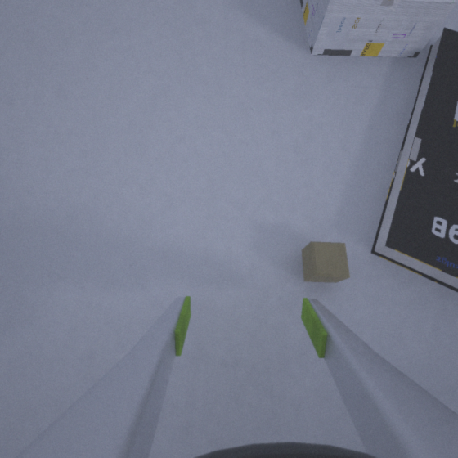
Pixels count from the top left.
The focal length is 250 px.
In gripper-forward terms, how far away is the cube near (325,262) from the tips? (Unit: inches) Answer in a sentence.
The along-axis distance from the fingertips to the cube near (325,262) works out to 0.7 inches.
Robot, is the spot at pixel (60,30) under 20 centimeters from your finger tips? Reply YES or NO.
NO
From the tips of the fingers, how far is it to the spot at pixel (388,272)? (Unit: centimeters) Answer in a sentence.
Measured from the fingertips, the spot at pixel (388,272) is 10.0 centimeters away.
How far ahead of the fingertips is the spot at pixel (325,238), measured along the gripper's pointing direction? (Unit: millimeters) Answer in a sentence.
Moving straight along its axis, the tool tip reaches the level of the spot at pixel (325,238) after 46 millimeters.
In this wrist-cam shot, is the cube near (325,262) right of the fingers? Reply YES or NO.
YES
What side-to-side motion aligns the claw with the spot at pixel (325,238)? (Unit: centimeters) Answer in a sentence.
For the fingers to line up with the spot at pixel (325,238), the hand should shift 5.6 centimeters to the right.
